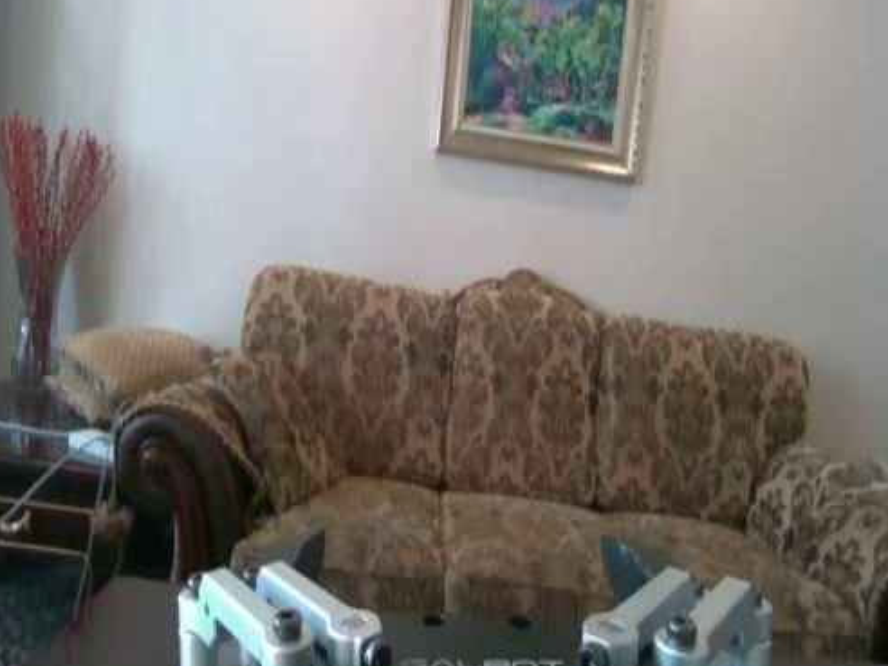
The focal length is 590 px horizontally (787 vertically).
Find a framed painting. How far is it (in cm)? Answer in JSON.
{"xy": [547, 53], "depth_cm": 224.3}
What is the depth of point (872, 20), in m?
2.249
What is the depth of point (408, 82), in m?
2.252
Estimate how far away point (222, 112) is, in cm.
225.2
